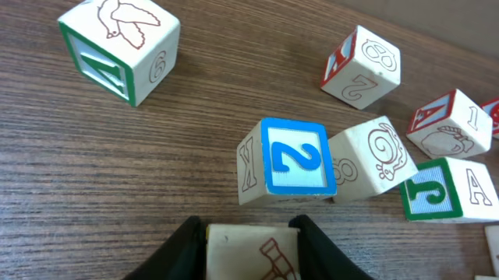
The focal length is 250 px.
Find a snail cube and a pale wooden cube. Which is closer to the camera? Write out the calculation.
Snail cube: pixel (375, 159), depth ~ 11.4 cm
Pale wooden cube: pixel (249, 255), depth ~ 7.9 cm
Compare the depths: 7.9 < 11.4
Answer: pale wooden cube
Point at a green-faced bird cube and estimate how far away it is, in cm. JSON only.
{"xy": [118, 46], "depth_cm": 9.2}
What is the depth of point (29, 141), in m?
0.097
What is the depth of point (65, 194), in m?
0.095
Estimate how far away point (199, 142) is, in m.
0.122
